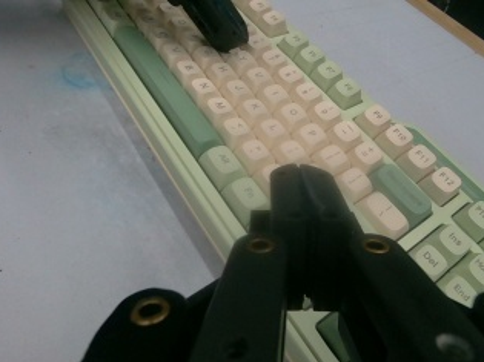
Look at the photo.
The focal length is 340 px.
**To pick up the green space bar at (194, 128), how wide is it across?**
around 1.6 cm

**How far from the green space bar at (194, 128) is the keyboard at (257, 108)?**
around 4.1 cm

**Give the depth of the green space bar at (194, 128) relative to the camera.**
around 18.3 cm

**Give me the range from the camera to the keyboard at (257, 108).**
around 20.1 cm

